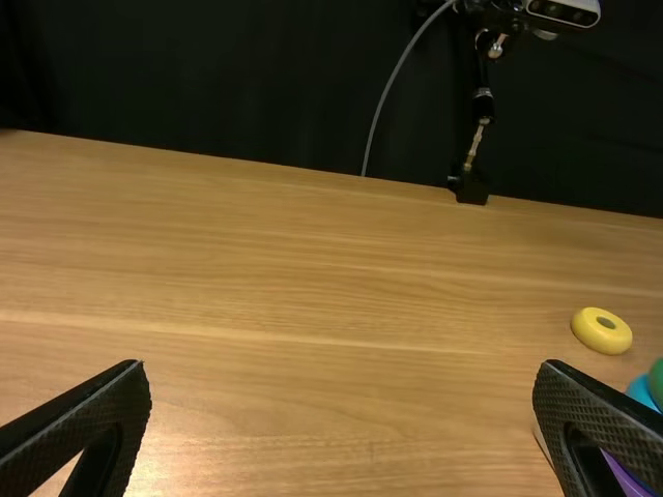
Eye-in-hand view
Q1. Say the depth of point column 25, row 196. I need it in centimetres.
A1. 41.6 centimetres.

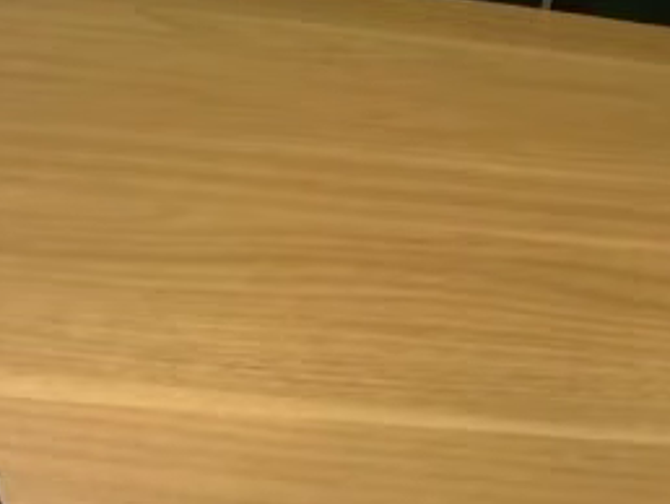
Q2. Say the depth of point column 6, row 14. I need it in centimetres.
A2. 51.5 centimetres.

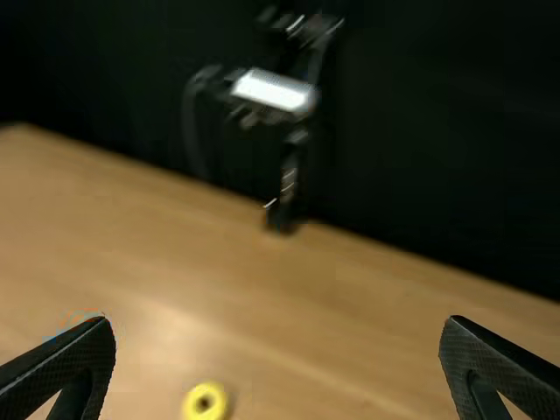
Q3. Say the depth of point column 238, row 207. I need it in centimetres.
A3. 59.2 centimetres.

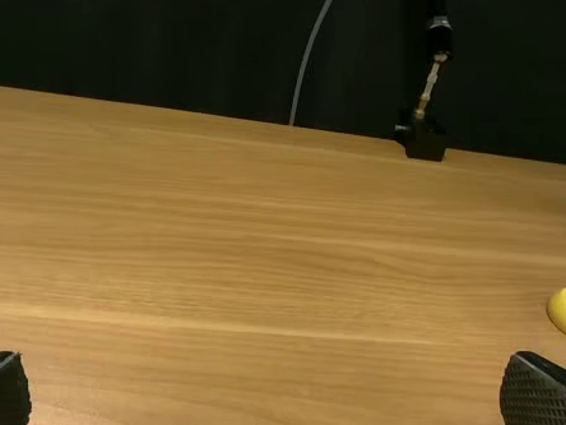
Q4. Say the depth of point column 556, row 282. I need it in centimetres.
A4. 43.7 centimetres.

